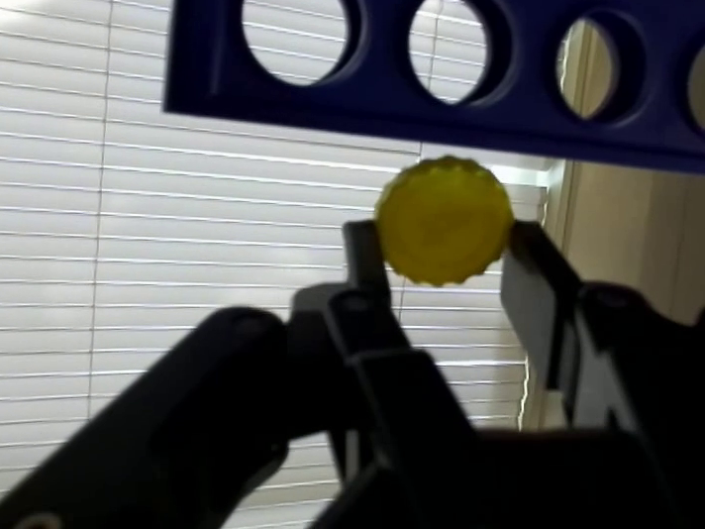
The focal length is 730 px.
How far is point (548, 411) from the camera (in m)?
0.858
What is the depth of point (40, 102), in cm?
63.7
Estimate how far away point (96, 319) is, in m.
0.671
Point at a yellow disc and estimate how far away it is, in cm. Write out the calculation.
Position in the image: (445, 213)
Edges: (378, 234), (510, 208)
Apparent span = √((510 - 378)² + (234 - 208)²) = 135 px
True span ≈ 3.0 cm
Distance from the camera = focal length × true span / apparent span = 730 × 3.0 / 135 = 16.2 cm
